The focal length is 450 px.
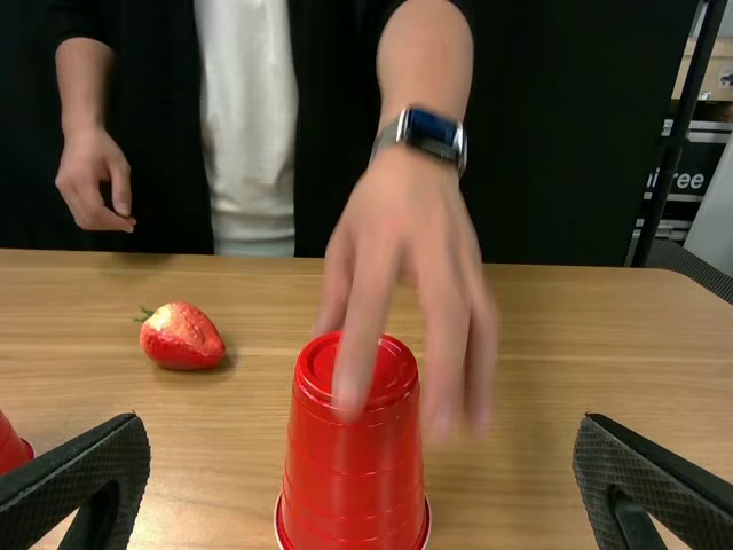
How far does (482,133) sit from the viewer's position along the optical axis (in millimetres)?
659

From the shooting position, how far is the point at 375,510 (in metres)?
0.21

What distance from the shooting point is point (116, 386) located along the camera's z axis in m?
0.38

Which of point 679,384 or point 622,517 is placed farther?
point 679,384

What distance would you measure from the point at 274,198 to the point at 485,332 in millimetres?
497

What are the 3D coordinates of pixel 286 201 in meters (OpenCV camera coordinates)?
(-0.107, -0.113, 0.663)

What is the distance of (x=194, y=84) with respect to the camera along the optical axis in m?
0.58

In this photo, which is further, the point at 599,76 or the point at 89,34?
the point at 599,76

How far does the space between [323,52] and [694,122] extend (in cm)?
228.0

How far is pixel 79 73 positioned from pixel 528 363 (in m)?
0.62

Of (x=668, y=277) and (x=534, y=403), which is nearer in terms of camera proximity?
(x=534, y=403)

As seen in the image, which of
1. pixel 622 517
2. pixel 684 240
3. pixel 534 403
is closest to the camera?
pixel 622 517

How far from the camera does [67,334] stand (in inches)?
17.61

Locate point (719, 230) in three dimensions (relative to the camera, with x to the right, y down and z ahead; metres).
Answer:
(1.592, -0.204, 1.940)

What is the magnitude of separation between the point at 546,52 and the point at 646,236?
35.8 centimetres

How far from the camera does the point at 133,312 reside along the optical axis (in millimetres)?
489

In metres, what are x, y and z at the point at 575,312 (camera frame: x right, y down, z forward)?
(0.252, 0.041, 0.515)

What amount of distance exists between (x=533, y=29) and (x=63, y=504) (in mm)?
713

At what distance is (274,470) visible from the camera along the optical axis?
303 mm

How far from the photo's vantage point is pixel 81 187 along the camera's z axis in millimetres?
496

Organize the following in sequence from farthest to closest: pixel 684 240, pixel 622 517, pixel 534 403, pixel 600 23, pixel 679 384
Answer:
1. pixel 684 240
2. pixel 600 23
3. pixel 679 384
4. pixel 534 403
5. pixel 622 517

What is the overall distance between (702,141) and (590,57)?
1.93 m

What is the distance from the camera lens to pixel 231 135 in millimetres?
607
